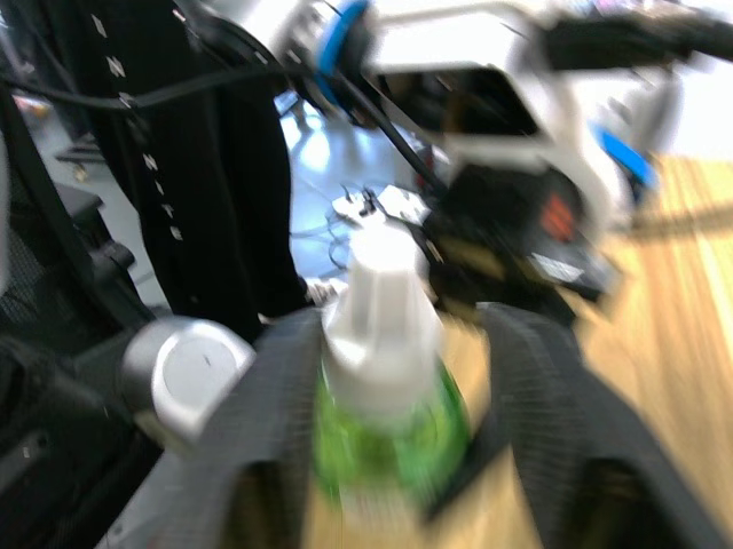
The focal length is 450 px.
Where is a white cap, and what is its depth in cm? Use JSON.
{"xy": [383, 328], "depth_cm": 8.4}
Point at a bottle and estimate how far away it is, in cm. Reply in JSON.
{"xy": [391, 435], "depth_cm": 10.0}
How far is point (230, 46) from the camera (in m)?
0.25
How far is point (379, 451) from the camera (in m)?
0.10
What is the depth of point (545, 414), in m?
0.07
